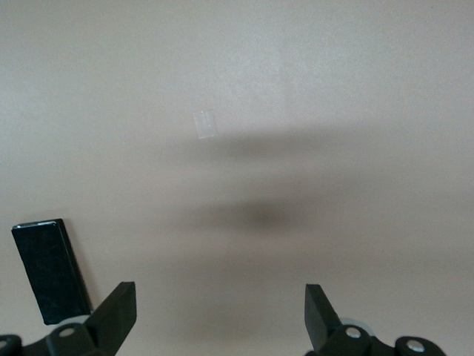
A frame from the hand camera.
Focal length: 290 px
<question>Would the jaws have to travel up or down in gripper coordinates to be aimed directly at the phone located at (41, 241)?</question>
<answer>Down</answer>
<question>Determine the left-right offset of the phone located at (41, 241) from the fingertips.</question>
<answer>Left by 25.7cm</answer>
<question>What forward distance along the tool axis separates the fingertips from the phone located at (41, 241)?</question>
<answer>21.8cm</answer>
